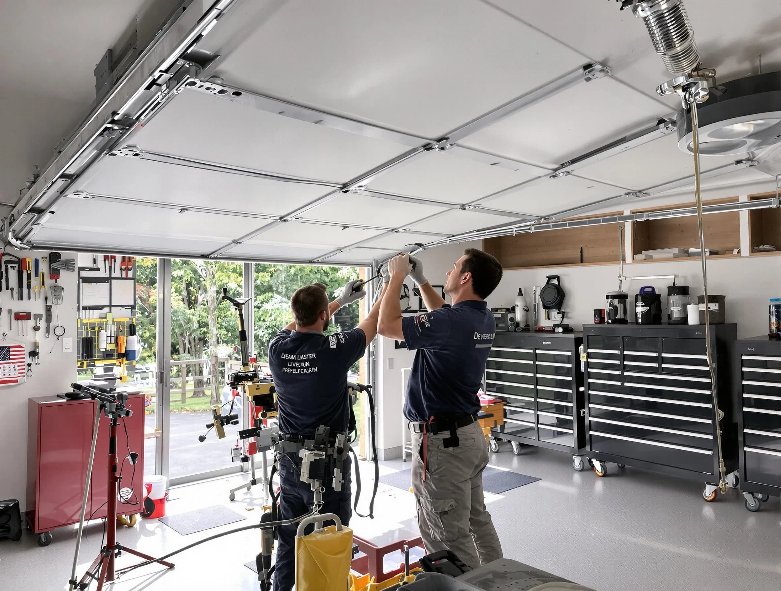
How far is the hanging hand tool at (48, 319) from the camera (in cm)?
416.8
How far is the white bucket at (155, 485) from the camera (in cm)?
428.9
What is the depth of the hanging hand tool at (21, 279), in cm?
405.5
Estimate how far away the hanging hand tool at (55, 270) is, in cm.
420.3
